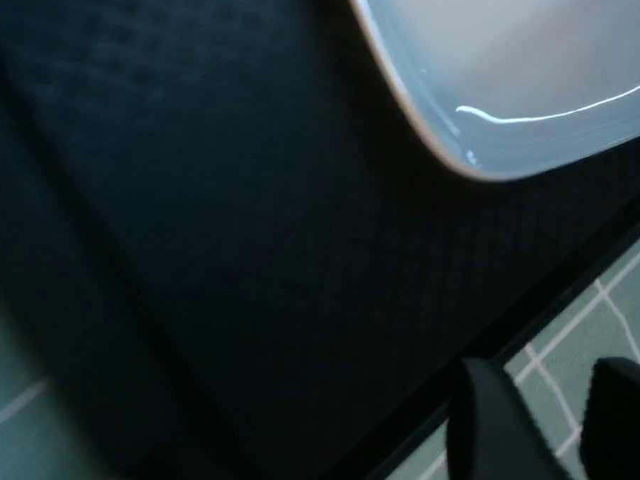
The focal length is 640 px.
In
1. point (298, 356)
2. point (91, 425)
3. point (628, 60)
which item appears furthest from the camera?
point (628, 60)

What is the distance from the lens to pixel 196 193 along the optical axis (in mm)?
214

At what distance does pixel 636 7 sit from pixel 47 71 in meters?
0.269

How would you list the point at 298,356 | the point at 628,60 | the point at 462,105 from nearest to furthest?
the point at 298,356
the point at 462,105
the point at 628,60

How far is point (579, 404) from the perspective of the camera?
11.3cm

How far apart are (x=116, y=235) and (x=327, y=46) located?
0.347ft

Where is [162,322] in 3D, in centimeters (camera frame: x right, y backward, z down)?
(-5.1, -20.5, 2.7)

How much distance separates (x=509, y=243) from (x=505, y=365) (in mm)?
51

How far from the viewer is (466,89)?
10.56 inches

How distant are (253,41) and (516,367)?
169mm

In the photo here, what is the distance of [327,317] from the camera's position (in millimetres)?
232

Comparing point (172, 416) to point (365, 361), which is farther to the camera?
point (365, 361)

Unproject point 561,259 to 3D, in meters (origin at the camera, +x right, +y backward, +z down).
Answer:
(0.104, -0.279, 0.008)

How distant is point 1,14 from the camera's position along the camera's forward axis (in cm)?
19.4

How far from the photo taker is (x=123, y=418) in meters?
0.198

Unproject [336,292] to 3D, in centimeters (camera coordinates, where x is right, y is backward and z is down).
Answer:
(0.6, -23.4, 1.9)

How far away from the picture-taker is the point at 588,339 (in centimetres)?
28.8

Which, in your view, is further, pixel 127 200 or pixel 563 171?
pixel 563 171

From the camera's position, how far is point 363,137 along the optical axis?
243 millimetres

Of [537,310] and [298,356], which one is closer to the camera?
[298,356]

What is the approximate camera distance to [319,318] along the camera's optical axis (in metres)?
0.231

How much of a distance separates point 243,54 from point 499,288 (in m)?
0.138

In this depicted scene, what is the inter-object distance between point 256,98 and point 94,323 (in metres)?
0.095
